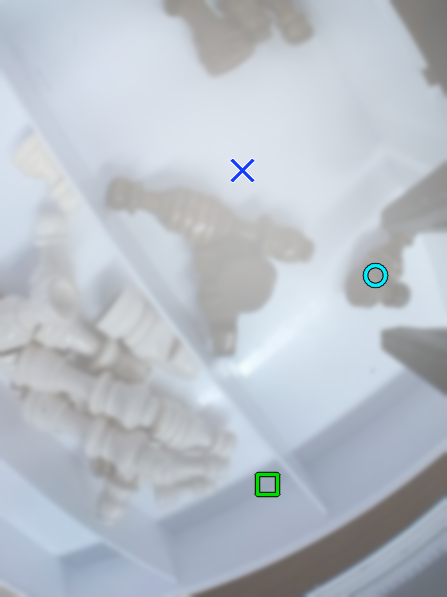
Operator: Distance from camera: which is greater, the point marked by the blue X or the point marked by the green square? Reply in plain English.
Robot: Comparing the point marked by the blue X with the point marked by the green square, the object at greater depth is the point marked by the green square.
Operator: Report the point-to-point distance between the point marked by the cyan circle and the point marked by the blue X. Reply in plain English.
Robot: The real-world distance between the point marked by the cyan circle and the point marked by the blue X is approximately 6.0 centimeters.
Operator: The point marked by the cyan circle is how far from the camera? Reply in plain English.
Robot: The photo places the point marked by the cyan circle at a depth of 11.3 centimeters.
